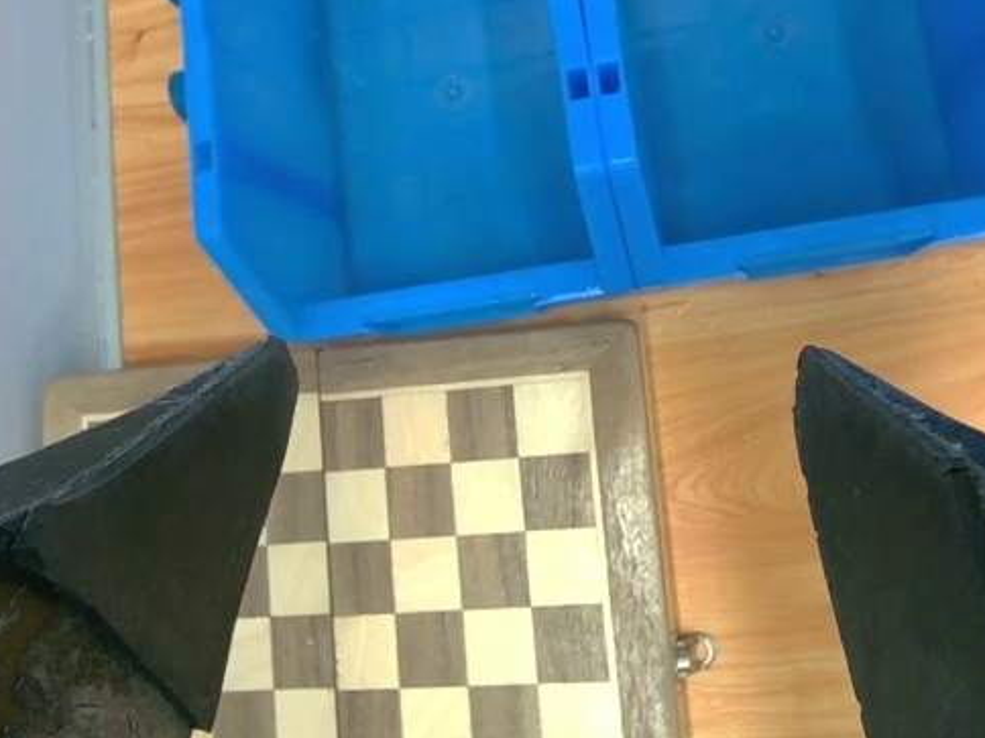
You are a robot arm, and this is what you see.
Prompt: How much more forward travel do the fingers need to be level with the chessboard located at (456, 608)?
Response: 3.8 centimeters.

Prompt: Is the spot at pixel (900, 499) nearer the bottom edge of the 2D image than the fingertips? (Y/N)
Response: Y.

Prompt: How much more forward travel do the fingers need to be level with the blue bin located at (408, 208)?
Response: 20.6 centimeters.

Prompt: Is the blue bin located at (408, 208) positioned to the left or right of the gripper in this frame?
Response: Left.

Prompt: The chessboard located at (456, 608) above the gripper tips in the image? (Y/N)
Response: N.

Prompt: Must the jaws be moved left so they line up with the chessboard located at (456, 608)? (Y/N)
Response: Y.

